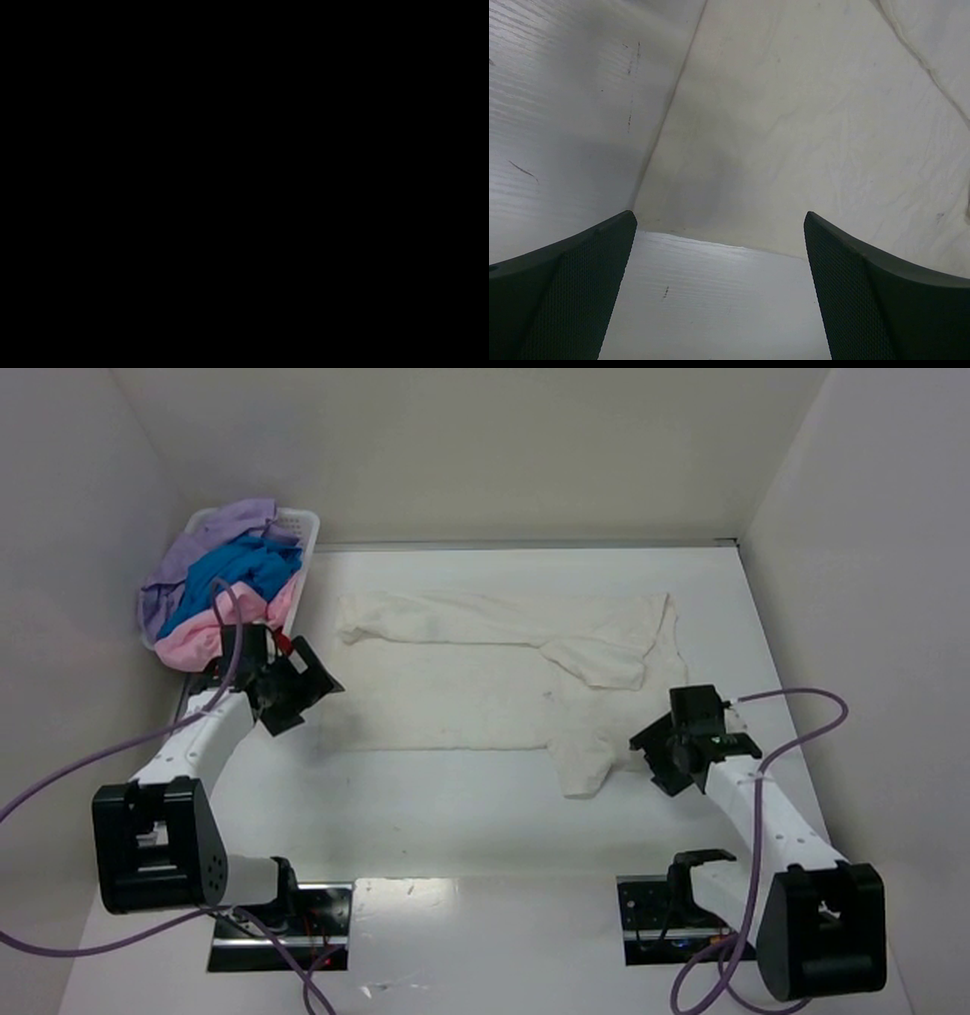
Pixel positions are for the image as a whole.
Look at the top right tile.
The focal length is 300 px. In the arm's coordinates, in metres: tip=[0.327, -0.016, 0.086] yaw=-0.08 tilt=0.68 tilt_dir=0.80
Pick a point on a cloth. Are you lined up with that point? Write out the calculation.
Cloth: pixel (804, 135)
Spot straight below the gripper: (673, 171)
Offset right in the image ~ 0.115 m
Offset up in the image ~ 0.016 m
Image right, in the arm's axes = (cos(yaw), sin(yaw)) = (cos(-0.08), sin(-0.08)) = (0.997, -0.080)
Image up, in the arm's axes = (-sin(yaw), cos(yaw)) = (0.080, 0.997)
Move = offset right * image right + offset up * image up = 0.115 * (0.997, -0.080) + 0.016 * (0.080, 0.997) = (0.116, 0.007) m
New position = tip + move = (0.327, -0.016) + (0.116, 0.007) = (0.443, -0.009) m
Length of the move = sqrt(0.116**2 + 0.007**2) = 0.116 m
Lined up (within 0.02 m)? 0.116 >= 0.02, so no
